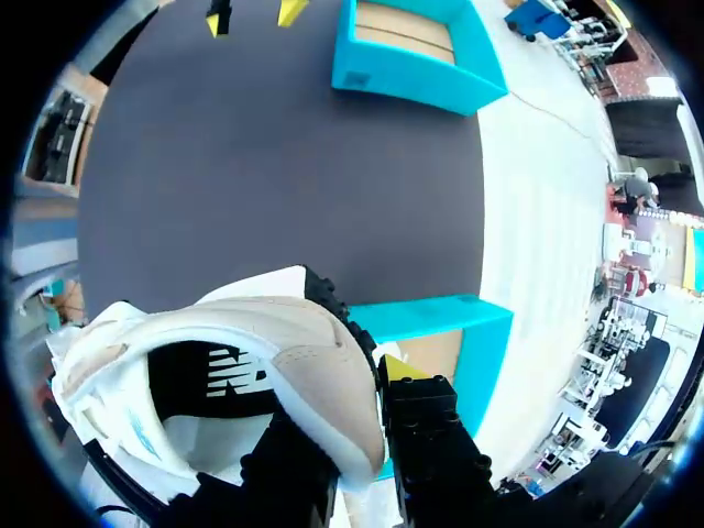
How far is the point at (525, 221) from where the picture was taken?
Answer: 50.4 centimetres
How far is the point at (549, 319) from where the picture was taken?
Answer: 62.4 centimetres
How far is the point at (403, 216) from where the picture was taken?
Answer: 40.4 centimetres
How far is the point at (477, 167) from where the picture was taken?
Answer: 43.1 centimetres
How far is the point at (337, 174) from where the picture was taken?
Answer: 36.0 centimetres
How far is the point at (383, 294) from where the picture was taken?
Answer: 41.9 centimetres
